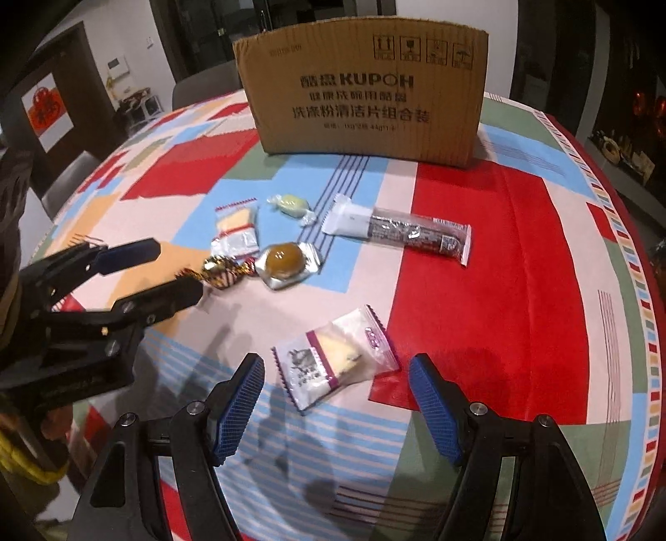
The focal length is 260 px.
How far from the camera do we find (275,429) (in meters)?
0.124

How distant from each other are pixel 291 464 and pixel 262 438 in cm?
2.2

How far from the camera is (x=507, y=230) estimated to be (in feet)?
0.581

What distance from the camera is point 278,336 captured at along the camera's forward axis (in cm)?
15.4

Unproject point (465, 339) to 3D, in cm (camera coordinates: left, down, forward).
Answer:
(-7.7, 3.2, 13.7)

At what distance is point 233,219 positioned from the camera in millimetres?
205

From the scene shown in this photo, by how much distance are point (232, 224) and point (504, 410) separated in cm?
23.9

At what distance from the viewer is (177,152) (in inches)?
14.18

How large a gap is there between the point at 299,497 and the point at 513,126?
1.763 feet

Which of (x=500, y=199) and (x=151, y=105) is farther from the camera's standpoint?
(x=151, y=105)

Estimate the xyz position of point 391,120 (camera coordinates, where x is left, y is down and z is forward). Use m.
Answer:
(-0.051, -0.155, 0.199)

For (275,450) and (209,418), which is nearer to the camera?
(209,418)

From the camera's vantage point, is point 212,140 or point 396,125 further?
point 212,140

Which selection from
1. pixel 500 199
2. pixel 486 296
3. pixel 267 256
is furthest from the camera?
pixel 500 199

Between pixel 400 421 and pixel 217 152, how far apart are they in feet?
1.293

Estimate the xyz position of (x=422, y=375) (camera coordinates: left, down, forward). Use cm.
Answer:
(-3.6, 3.7, 10.0)

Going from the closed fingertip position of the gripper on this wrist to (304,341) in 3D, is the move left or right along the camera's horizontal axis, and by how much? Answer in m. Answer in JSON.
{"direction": "left", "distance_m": 0.019}

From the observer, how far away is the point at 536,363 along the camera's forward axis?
120 mm

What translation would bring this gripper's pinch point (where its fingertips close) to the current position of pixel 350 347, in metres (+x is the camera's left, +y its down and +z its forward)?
(-0.007, -0.004, 0.007)

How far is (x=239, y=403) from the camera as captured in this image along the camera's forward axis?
0.275 feet

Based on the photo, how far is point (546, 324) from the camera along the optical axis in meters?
0.132

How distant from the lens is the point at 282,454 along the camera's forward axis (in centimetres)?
11.6

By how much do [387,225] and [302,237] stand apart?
0.215 ft

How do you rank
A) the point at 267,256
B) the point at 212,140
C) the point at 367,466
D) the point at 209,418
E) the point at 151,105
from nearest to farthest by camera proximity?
the point at 209,418, the point at 367,466, the point at 267,256, the point at 212,140, the point at 151,105

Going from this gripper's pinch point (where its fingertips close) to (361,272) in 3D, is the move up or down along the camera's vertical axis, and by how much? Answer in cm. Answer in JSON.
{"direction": "up", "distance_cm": 4.6}

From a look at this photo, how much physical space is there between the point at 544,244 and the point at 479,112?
129 mm

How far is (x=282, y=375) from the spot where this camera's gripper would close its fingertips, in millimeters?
34
